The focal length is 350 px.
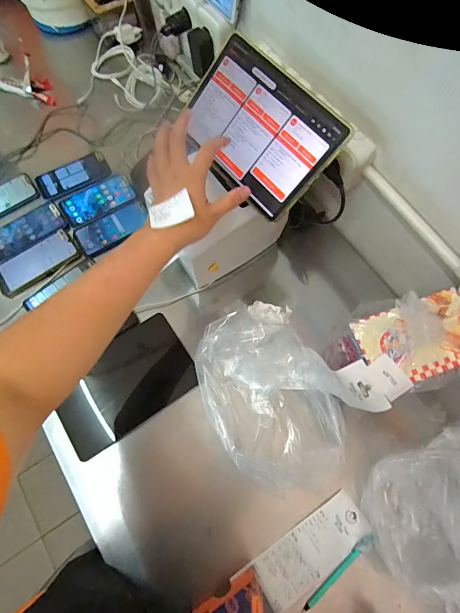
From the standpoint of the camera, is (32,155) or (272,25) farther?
(32,155)

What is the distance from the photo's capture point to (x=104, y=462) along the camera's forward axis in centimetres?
64.5

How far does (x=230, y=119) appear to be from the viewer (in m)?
0.544

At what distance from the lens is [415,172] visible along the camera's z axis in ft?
1.736

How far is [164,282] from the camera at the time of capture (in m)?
0.772

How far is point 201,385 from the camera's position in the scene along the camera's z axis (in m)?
0.616

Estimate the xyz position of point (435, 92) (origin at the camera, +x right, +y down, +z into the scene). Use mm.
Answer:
(275, -287, 466)

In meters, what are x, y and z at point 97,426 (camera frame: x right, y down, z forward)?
(-0.236, 0.215, 0.619)

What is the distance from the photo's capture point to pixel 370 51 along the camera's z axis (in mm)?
509

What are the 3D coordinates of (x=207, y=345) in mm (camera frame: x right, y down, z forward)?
(-40, 68, 613)

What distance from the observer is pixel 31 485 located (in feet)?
4.311

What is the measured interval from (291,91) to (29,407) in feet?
1.738

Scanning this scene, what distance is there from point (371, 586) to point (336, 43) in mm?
840

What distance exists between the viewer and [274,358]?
594mm

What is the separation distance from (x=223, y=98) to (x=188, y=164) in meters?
0.165

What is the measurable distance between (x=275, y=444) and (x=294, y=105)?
538 millimetres

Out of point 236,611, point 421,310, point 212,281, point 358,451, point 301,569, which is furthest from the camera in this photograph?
point 212,281

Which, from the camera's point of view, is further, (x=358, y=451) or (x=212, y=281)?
(x=212, y=281)

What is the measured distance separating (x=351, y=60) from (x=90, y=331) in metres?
0.552

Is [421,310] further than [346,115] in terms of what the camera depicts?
No

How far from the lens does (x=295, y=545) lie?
552 millimetres

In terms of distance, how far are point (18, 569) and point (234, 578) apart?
3.598 ft

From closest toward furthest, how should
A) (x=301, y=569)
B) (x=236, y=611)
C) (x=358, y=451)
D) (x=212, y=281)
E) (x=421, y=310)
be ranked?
(x=421, y=310)
(x=236, y=611)
(x=301, y=569)
(x=358, y=451)
(x=212, y=281)
